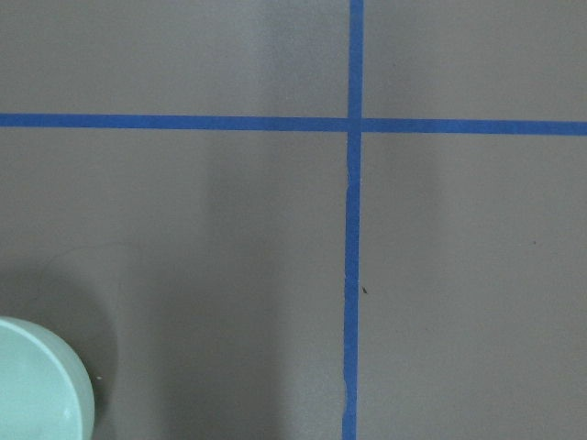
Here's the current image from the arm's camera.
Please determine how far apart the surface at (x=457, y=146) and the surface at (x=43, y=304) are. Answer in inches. Straight line: 12.9 in.
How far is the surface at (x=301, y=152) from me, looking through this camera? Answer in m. Roughly 0.312 m from the viewpoint.
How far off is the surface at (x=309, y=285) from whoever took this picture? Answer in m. 0.311 m or so.
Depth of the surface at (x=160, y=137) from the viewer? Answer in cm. Depth: 31.5 cm.
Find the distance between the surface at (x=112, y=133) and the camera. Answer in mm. Roughly 316 mm.
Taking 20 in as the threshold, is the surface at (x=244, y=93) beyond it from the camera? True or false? false
